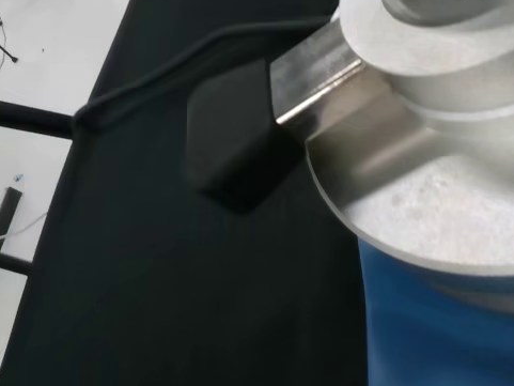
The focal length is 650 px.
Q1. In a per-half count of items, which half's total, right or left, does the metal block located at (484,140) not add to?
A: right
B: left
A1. B: left

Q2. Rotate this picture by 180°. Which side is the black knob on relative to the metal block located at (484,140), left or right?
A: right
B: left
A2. A: right

